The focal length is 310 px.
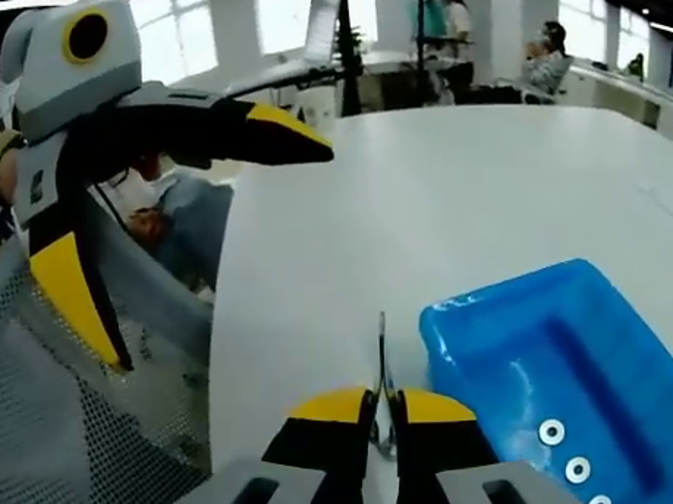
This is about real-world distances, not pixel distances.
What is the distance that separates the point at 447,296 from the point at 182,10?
4.350 m

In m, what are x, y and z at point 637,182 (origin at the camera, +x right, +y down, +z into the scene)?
(0.463, -0.106, 0.301)

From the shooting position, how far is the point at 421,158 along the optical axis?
41.4 cm

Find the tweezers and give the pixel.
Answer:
(380, 364)

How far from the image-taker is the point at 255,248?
301 millimetres

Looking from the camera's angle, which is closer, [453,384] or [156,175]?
[453,384]

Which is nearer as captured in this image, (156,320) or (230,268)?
(156,320)

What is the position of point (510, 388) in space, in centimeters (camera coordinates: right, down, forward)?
(10.1, 8.4, 15.0)

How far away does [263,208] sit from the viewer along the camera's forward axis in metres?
0.362

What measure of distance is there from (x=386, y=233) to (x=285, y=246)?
3.84 inches

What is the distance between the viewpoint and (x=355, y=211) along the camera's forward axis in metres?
0.327

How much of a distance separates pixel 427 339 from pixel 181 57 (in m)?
4.286

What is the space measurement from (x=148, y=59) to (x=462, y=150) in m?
4.297

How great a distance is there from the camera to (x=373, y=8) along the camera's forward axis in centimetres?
291.9

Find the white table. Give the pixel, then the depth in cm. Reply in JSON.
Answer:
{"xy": [494, 188], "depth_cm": 32.9}

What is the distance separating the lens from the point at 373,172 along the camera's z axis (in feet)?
1.303

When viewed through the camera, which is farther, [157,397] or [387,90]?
[387,90]

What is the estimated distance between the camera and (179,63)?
302.5cm

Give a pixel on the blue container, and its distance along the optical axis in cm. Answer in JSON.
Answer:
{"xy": [568, 408], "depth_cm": 12.7}

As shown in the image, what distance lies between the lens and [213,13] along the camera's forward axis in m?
2.732
